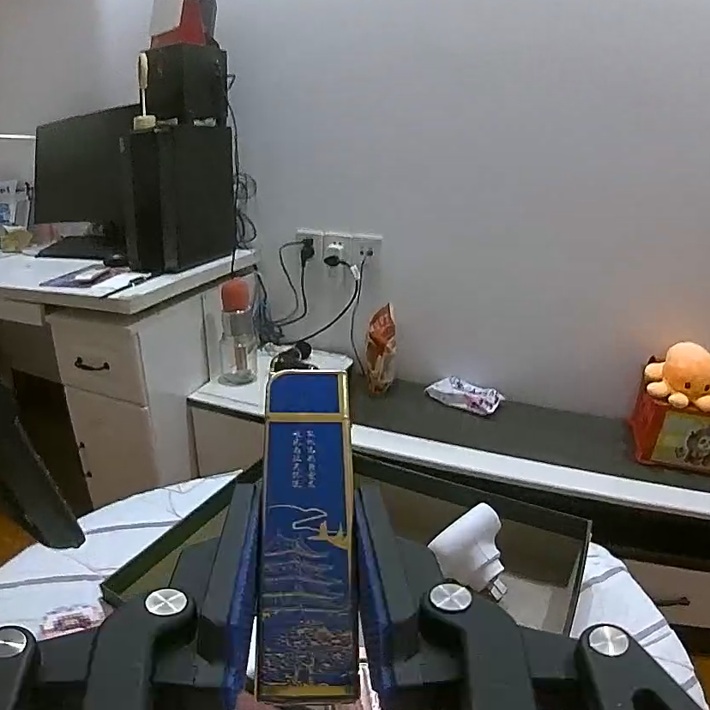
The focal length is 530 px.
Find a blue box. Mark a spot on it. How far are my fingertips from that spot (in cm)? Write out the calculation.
Where the fingertips would meet: at (307, 515), depth ≈ 12.9 cm
Blue box: at (308, 536), depth ≈ 9.9 cm
Ahead = object depth − fingertip depth = 9.9 − 12.9 = -3.0 cm
Right of the fingertips ≈ 0.0 cm
Down from the fingertips ≈ -0.4 cm
Straight-line distance = √(ahead² + right² + down²) = √((-3.0)² + 0.0² + (-0.4)²) = 3.0 cm
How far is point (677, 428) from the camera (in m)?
0.950
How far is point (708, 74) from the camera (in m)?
0.807
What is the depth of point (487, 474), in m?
1.015
